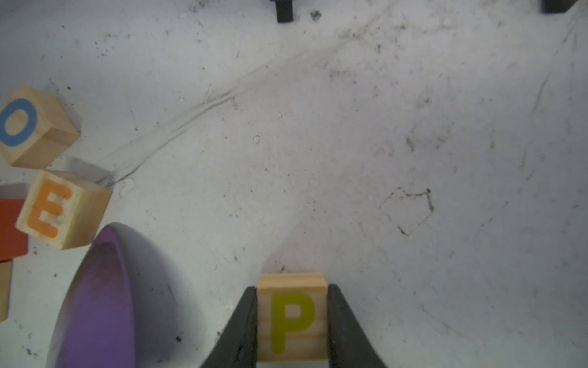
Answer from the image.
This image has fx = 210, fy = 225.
Input: Measuring each object's horizontal distance from the right edge of the image, which is farther, the smooth purple trowel blade at (92, 341) or the block at (291, 294)?
a: the smooth purple trowel blade b: the block
Output: a
Input: Reading this photo right to left, which comes first, the smooth purple trowel blade at (92, 341) or the block at (291, 294)?
a: the block b: the smooth purple trowel blade
Output: a
